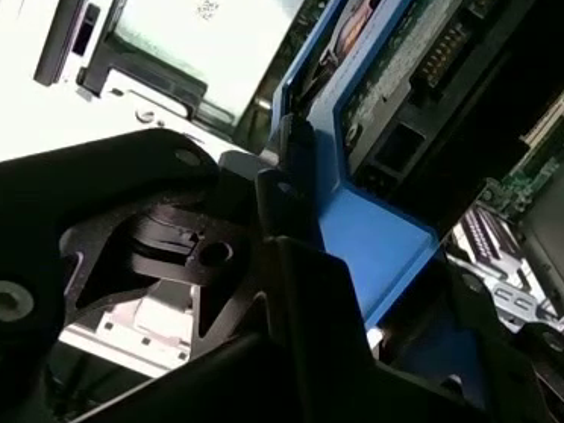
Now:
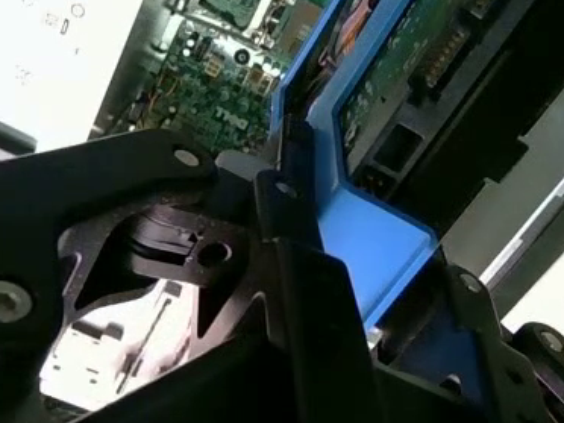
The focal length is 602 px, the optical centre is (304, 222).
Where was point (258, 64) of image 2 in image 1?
hidden
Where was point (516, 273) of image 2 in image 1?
out of view
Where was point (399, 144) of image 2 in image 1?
moved
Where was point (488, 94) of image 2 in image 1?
moved
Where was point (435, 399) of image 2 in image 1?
on the gripper
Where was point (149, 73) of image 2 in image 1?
hidden
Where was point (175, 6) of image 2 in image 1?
out of view
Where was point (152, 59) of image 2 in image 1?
hidden
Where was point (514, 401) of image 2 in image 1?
on the gripper
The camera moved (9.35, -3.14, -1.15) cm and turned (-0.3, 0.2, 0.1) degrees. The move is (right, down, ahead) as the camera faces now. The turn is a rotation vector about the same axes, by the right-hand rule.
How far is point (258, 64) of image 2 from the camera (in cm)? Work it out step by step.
Same point in image 1: hidden, so can't triangulate
Estimated depth ≈ 43.8 cm
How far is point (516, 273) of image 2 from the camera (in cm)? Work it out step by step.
Same point in image 1: out of view, so can't triangulate
Estimated depth ≈ 34.2 cm
